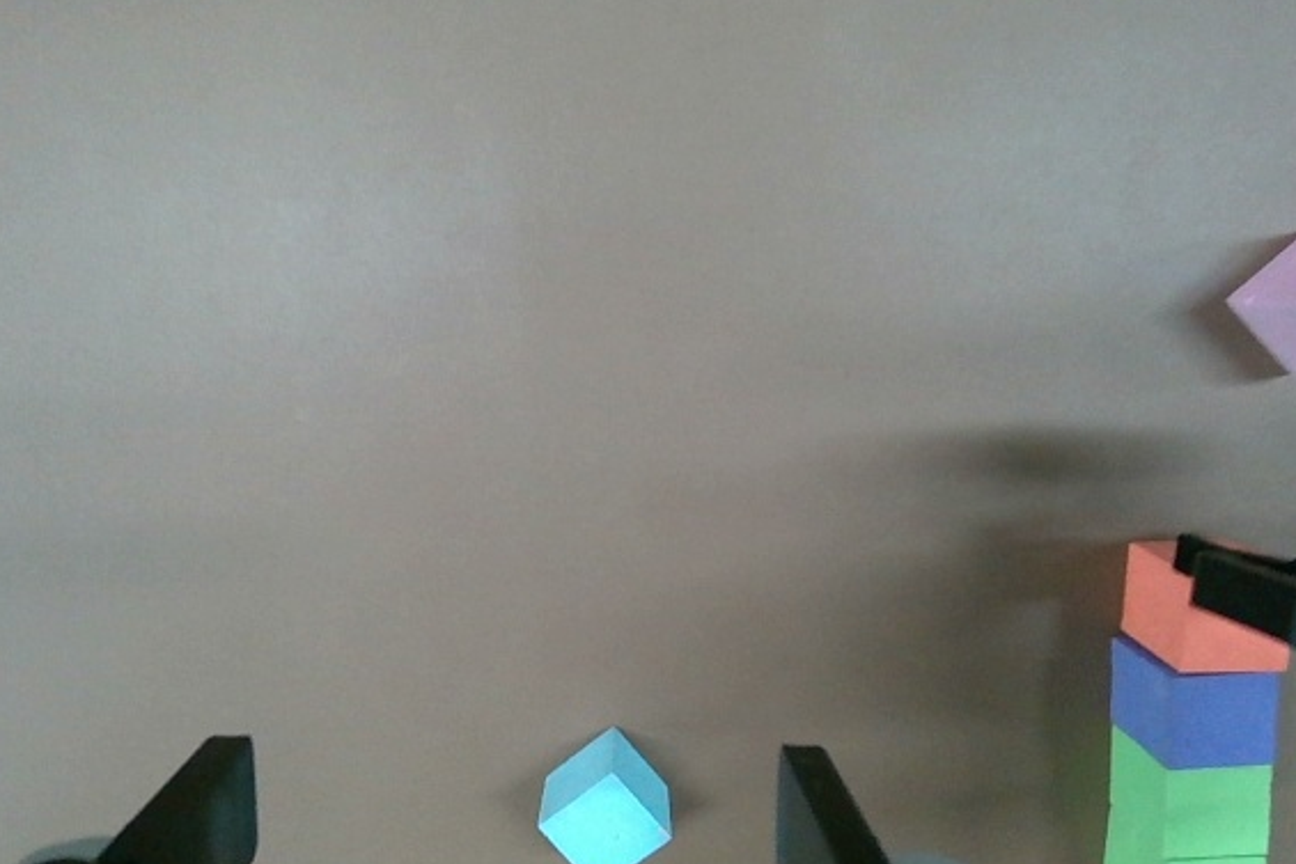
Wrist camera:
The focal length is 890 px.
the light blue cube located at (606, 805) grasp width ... 0.084 metres
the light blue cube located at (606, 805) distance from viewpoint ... 0.548 metres
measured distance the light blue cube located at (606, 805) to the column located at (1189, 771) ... 0.349 metres
